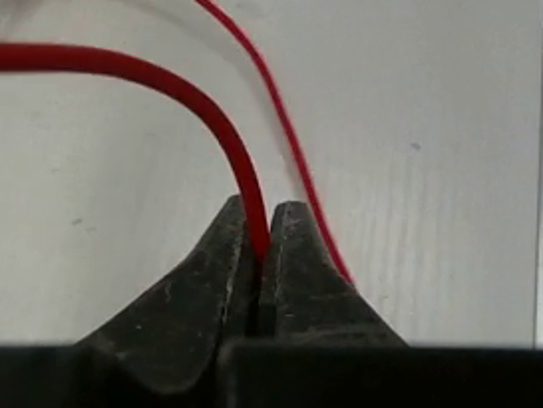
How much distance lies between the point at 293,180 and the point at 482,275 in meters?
0.063

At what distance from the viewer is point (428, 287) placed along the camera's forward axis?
22.9 centimetres

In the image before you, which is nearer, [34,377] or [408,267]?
[34,377]

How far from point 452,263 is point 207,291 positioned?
147mm

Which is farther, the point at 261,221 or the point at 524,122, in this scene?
the point at 524,122

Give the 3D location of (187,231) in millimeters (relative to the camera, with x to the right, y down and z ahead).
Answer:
(-23, 7, 224)

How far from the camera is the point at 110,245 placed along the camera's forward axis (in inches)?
8.64

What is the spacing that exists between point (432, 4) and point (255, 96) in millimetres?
72

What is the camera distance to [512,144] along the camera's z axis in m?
0.247

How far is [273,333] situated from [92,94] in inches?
6.39

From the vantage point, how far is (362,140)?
9.46 inches

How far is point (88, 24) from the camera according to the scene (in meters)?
0.239

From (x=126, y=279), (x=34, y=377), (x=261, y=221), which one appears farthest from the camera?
(x=126, y=279)

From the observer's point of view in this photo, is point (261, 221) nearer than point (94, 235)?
Yes

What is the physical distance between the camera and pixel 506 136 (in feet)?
0.813

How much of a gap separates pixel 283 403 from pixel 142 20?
8.70 inches

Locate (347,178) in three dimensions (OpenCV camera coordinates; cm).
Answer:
(2.3, -0.8, 23.6)

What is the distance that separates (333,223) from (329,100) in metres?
0.040

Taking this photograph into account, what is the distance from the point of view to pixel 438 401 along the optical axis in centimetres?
3.4

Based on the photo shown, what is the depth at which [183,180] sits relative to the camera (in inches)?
8.99

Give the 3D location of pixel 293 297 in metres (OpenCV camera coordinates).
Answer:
(0.003, 0.011, 0.096)

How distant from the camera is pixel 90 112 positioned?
0.230 m

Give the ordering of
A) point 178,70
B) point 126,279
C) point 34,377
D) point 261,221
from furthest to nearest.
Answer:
point 178,70 → point 126,279 → point 261,221 → point 34,377
